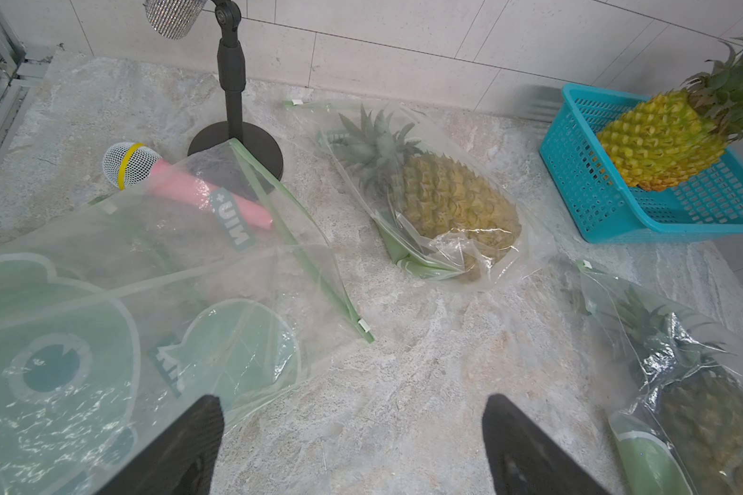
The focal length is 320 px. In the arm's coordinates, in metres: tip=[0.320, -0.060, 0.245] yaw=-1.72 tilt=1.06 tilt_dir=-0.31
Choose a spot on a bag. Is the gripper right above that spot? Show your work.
Bag: at (714, 420)
Going straight down, the gripper lands at: (288, 430)
Error right in the image: about 0.400 m
Error up in the image: about 0.005 m
Image right, in the arm's axes = (cos(yaw), sin(yaw)) = (cos(-1.72), sin(-1.72)) = (-0.149, -0.989)
Image up, in the arm's axes = (-sin(yaw), cos(yaw)) = (0.989, -0.149)
Move = error right * image right + error up * image up = 0.400 * (-0.149, -0.989) + 0.005 * (0.989, -0.149) = (-0.055, -0.396) m
New position = tip + move = (0.320, -0.060) + (-0.055, -0.396) = (0.265, -0.456) m
Length of the move = sqrt((-0.055)^2 + (-0.396)^2) = 0.400 m
Lined up (within 0.02 m)? 0.400 >= 0.02, so no
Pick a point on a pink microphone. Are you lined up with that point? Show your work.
Pink microphone: at (133, 162)
Going straight down, the gripper lands at: (288, 430)
Error right in the image: about -0.176 m
Error up in the image: about 0.209 m
Image right, in the arm's axes = (cos(yaw), sin(yaw)) = (cos(-1.72), sin(-1.72)) = (-0.149, -0.989)
Image up, in the arm's axes = (-sin(yaw), cos(yaw)) = (0.989, -0.149)
Move = error right * image right + error up * image up = -0.176 * (-0.149, -0.989) + 0.209 * (0.989, -0.149) = (0.233, 0.143) m
New position = tip + move = (0.320, -0.060) + (0.233, 0.143) = (0.553, 0.083) m
Length of the move = sqrt(0.233^2 + 0.143^2) = 0.273 m
Lined up (within 0.02 m)? 0.273 >= 0.02, so no
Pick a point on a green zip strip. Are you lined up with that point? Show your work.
Green zip strip: at (338, 298)
Going straight down, the gripper lands at: (288, 430)
Error right in the image: about 0.042 m
Error up in the image: about 0.116 m
Image right, in the arm's axes = (cos(yaw), sin(yaw)) = (cos(-1.72), sin(-1.72)) = (-0.149, -0.989)
Image up, in the arm's axes = (-sin(yaw), cos(yaw)) = (0.989, -0.149)
Move = error right * image right + error up * image up = 0.042 * (-0.149, -0.989) + 0.116 * (0.989, -0.149) = (0.108, -0.059) m
New position = tip + move = (0.320, -0.060) + (0.108, -0.059) = (0.428, -0.119) m
Length of the move = sqrt(0.108^2 + (-0.059)^2) = 0.123 m
Lined up (within 0.02 m)? 0.123 >= 0.02, so no
